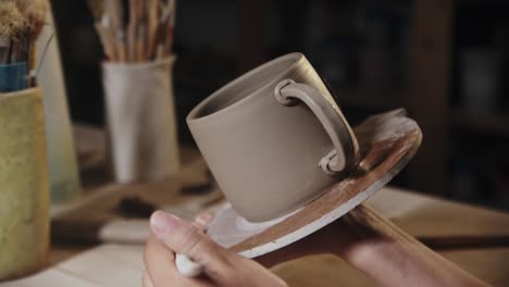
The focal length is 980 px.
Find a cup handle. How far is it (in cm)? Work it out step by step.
Position in the image: (327, 122)
Edges: (290, 79), (354, 164)
Span in pixels = √((354 - 290)² + (164 - 79)²) = 106 px
True span ≈ 7.2 cm
Depth = focal length · true span / span in pixels = 980 · 7.2 / 106 = 66.6 cm
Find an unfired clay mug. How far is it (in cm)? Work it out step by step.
Position in the image: (274, 138)
Edges: (226, 197), (322, 82)
Span in pixels = √((322 - 226)² + (197 - 82)²) = 150 px
True span ≈ 10.7 cm
Depth = focal length · true span / span in pixels = 980 · 10.7 / 150 = 69.9 cm
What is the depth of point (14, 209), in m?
0.770
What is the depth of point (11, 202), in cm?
76.8
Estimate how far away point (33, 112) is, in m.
0.779
